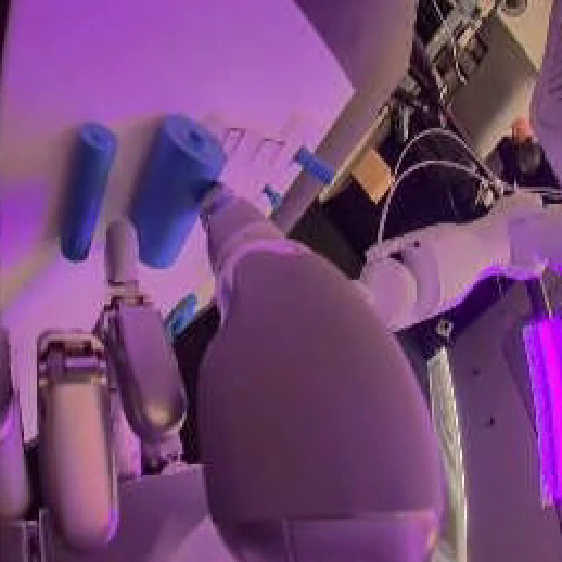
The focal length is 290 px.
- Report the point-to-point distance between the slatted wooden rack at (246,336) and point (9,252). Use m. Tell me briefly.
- No slatted wooden rack in view, so I can't say.
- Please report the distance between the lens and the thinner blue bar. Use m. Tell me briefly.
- That's 0.083 metres.
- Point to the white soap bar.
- I can't answer that: there isn't a white soap bar in the photo.
